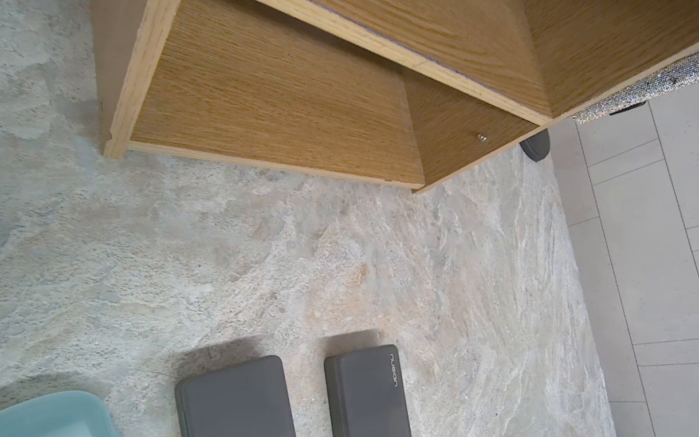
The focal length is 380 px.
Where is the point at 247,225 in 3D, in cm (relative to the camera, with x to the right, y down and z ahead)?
(-8.1, 0.7, 31.6)

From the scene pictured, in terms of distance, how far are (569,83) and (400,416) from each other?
0.980 feet

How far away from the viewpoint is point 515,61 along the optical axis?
0.995 feet

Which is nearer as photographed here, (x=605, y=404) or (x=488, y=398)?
(x=488, y=398)

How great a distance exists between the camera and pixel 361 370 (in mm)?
311

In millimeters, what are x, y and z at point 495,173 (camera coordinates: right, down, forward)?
(230, -63, 594)

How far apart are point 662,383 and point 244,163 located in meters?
0.754

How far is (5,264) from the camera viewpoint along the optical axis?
0.735 feet

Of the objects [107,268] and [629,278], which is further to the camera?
[629,278]

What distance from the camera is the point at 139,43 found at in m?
0.187

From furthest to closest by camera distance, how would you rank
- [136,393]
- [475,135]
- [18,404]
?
1. [475,135]
2. [136,393]
3. [18,404]

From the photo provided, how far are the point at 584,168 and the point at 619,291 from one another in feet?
0.740

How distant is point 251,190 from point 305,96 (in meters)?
0.097

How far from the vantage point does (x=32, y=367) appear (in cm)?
21.7

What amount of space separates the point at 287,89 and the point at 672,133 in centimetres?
66.0

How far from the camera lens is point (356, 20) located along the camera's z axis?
0.632 ft

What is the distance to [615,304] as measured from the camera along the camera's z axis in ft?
2.187

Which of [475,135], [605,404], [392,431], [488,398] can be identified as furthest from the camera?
[605,404]

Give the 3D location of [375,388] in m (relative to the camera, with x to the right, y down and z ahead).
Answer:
(0.022, 0.135, 0.313)

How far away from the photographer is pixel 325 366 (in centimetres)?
31.7

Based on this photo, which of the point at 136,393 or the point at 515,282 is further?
the point at 515,282

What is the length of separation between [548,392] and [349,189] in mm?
410

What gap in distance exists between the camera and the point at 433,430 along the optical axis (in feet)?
1.219
